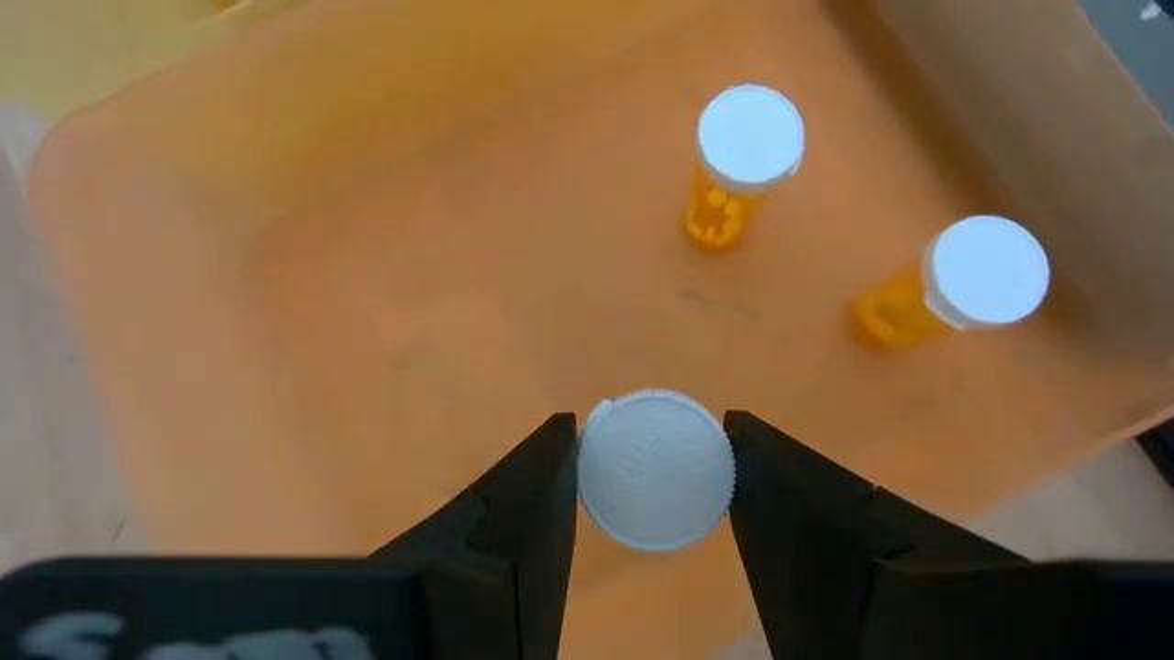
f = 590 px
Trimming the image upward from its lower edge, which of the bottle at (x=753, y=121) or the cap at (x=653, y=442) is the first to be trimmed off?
the cap
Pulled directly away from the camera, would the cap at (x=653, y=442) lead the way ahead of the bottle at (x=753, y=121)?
no
